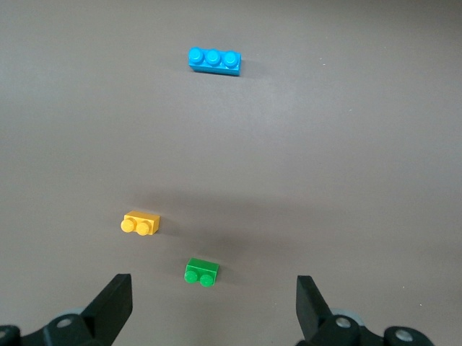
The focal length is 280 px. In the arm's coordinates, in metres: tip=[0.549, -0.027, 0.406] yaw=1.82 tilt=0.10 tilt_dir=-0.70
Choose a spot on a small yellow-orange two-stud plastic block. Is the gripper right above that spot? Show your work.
Small yellow-orange two-stud plastic block: at (140, 223)
Spot straight below the gripper: (245, 176)
Gap right in the image: about -0.206 m
Gap up in the image: about -0.084 m
Image right, in the arm's axes = (cos(yaw), sin(yaw)) = (cos(1.82), sin(1.82)) = (-0.247, 0.969)
Image up, in the arm's axes = (-sin(yaw), cos(yaw)) = (-0.969, -0.247)
Move = gap right * image right + gap up * image up = -0.206 * (-0.247, 0.969) + (-0.084) * (-0.969, -0.247) = (0.132, -0.179) m
New position = tip + move = (0.549, -0.027) + (0.132, -0.179) = (0.681, -0.206) m
Distance to move = sqrt(0.132^2 + (-0.179)^2) = 0.222 m
Lined up (within 0.02 m)? 0.222 >= 0.02, so no
